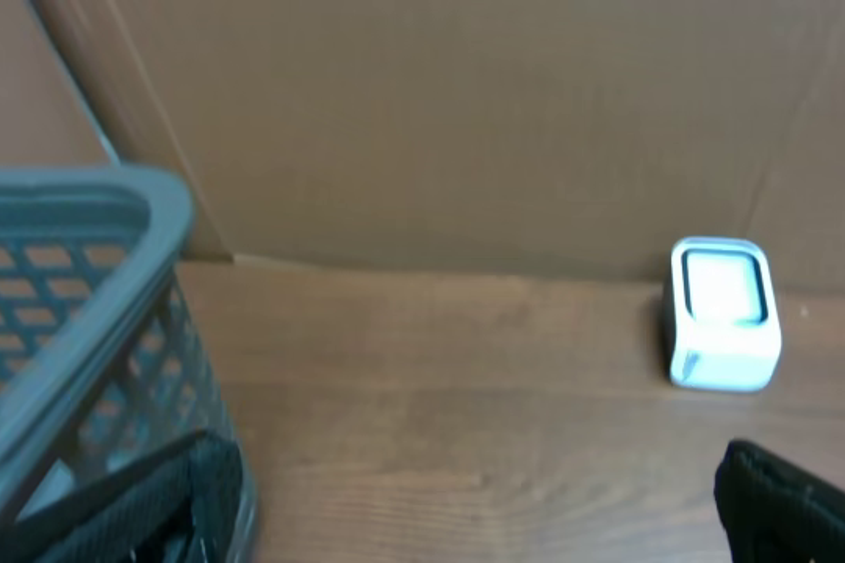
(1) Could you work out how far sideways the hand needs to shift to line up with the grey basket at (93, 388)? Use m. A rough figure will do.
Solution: Left: 0.14 m
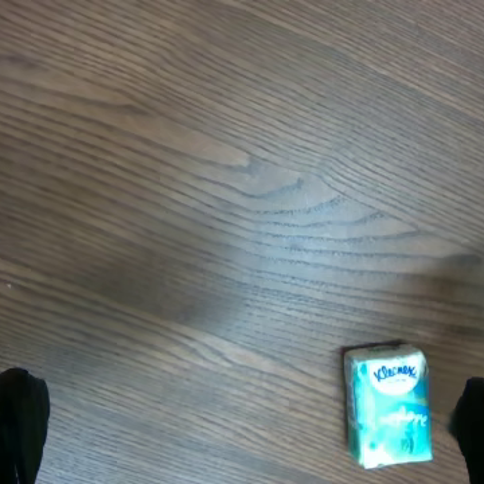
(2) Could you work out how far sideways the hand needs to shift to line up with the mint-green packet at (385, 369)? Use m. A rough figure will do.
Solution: Right: 0.09 m
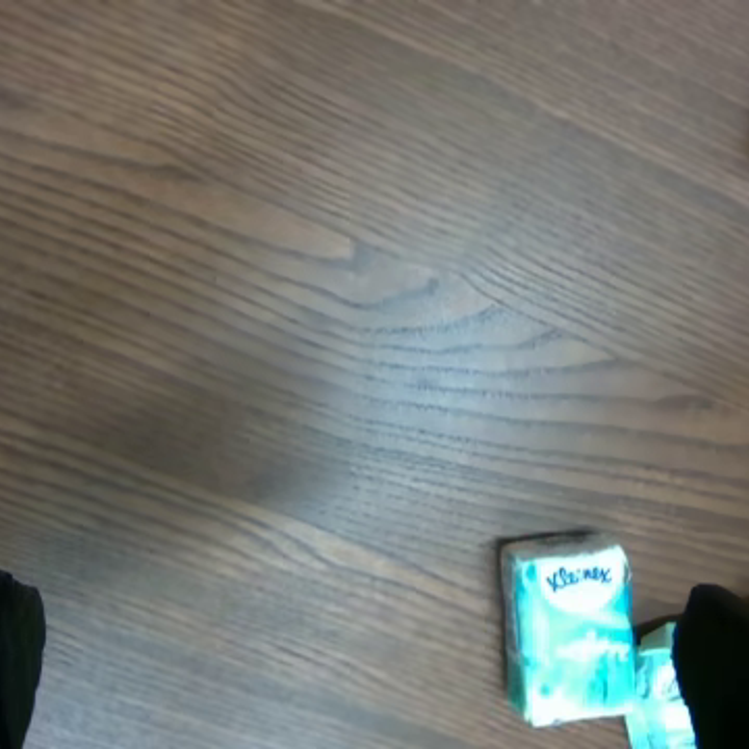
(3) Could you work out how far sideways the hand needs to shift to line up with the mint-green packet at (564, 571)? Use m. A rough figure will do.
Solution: Right: 0.09 m
